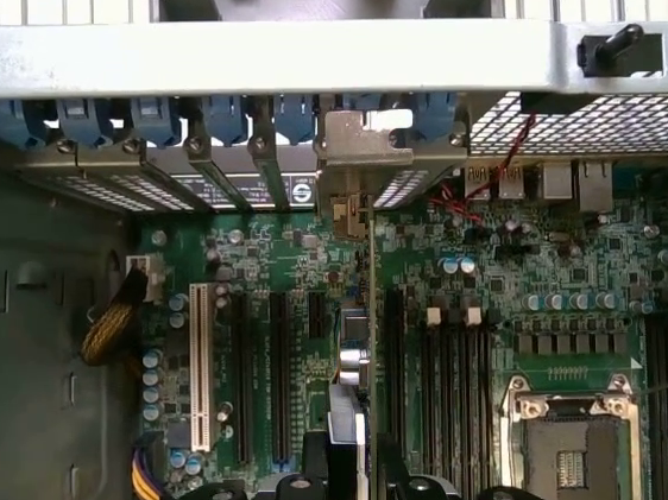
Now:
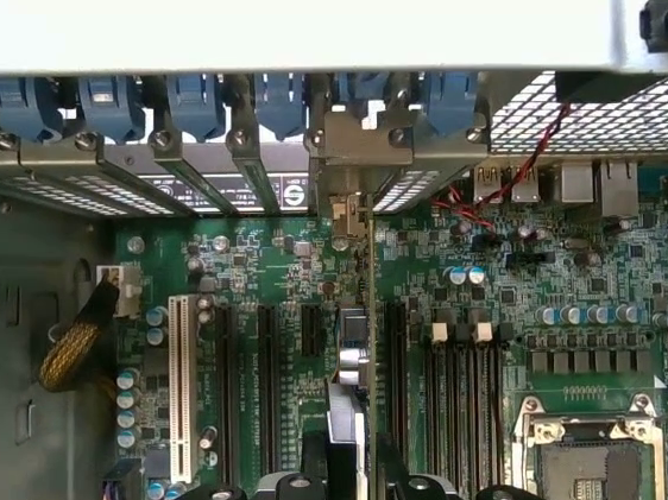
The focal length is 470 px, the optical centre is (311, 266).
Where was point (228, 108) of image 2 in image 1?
[250, 118]
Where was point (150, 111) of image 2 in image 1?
[185, 120]
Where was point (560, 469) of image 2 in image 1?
[544, 442]
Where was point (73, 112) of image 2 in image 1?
[120, 122]
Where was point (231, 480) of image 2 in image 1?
[245, 451]
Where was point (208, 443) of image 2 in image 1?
[225, 417]
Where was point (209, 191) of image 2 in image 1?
[229, 189]
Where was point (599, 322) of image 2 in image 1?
[580, 308]
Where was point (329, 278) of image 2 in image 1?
[334, 268]
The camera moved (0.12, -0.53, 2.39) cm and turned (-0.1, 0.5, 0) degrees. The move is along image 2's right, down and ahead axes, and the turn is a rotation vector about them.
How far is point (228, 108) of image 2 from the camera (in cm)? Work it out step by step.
In image 1: (250, 118)
Lens distortion: small
With the camera's turn undone = (250, 118) rotated by (0.1, -0.5, 0) degrees = (246, 117)
Shift in x = 246 − 228 = 18 px
Pixels from centre = 246 − 311 = -65 px
Depth = (focal length × move right − pixels from centre × move ahead) / shift = (470 × 0.12 − (-65) × 2.39) / 18 = (56.4 − (-155.35)) / 18 = 211.75 / 18 = 11.8 cm
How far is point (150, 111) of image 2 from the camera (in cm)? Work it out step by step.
In image 1: (185, 120)
Lens distortion: small
With the camera's turn undone = (185, 120) rotated by (0.1, -0.5, 0) degrees = (181, 119)
Shift in x = 181 − 150 = 31 px
Pixels from centre = 181 − 311 = -130 px
Depth = (focal length × move right − pixels from centre × move ahead) / shift = (470 × 0.12 − (-130) × 2.39) / 31 = (56.4 − (-310.7)) / 31 = 367.1 / 31 = 11.8 cm
